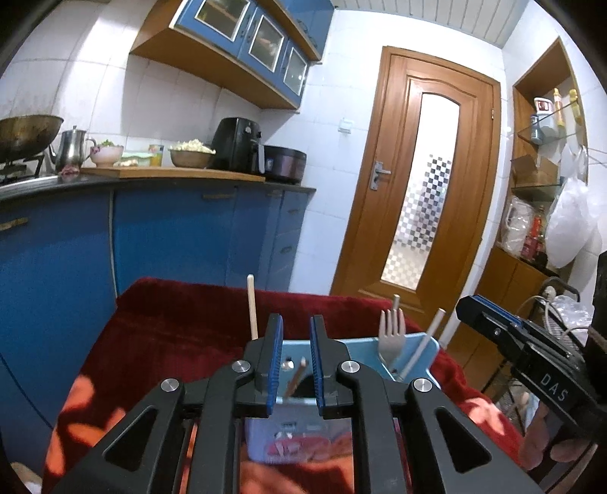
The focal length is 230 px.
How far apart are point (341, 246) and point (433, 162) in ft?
2.669

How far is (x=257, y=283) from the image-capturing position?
1.199 meters

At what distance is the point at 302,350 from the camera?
188 mm

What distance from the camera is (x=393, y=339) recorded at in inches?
7.69

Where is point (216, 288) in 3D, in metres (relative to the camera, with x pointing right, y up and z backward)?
(-0.157, -0.056, -0.429)

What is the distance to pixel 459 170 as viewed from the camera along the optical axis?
109.9cm

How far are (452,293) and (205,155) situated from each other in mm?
1577

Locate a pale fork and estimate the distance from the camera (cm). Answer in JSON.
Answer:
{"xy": [392, 334], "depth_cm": 19.6}

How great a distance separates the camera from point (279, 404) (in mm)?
124

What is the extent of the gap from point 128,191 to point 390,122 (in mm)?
1409

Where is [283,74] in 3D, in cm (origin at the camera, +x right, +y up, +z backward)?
(-8.5, 104.9, -102.1)

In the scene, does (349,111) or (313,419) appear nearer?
(313,419)

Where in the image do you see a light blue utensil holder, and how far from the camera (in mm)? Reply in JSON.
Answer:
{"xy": [414, 342], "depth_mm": 222}

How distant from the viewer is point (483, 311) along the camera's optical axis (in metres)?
0.118

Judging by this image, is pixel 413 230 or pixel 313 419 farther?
pixel 413 230

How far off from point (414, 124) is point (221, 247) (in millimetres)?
1305

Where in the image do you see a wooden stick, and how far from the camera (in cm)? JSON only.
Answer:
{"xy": [252, 308], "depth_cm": 17.2}

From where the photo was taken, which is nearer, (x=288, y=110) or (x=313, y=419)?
(x=313, y=419)

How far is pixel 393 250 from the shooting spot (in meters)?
1.399

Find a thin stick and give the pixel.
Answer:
(296, 380)

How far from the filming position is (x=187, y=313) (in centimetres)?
34.0

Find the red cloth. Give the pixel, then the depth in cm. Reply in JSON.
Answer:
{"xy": [182, 327], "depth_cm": 30.5}
